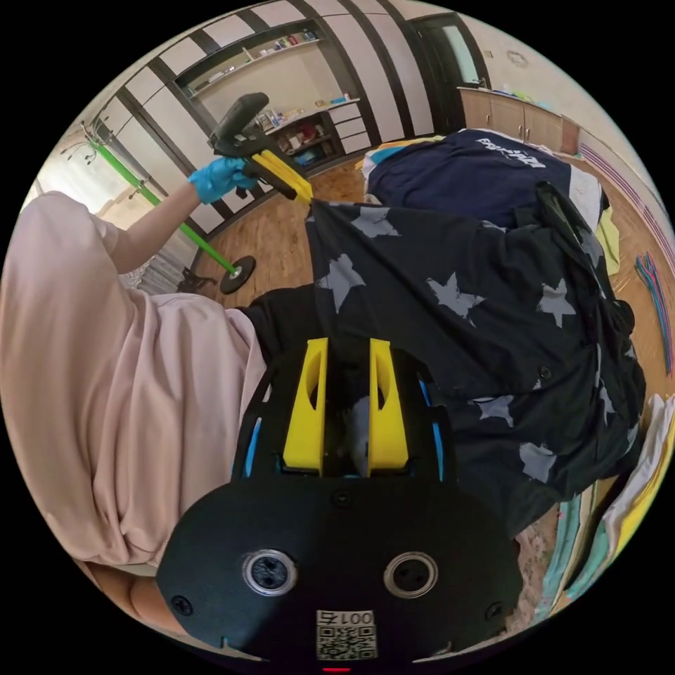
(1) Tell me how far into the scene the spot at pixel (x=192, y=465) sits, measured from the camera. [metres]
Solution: 0.100 m
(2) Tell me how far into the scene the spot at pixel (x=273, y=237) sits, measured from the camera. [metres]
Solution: 1.534 m
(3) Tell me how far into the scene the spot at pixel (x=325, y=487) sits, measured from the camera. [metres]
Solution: 0.046 m
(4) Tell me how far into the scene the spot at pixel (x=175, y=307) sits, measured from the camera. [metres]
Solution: 0.154 m
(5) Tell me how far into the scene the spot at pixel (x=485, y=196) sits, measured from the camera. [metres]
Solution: 0.257 m
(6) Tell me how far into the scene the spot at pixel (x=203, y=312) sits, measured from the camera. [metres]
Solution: 0.172 m
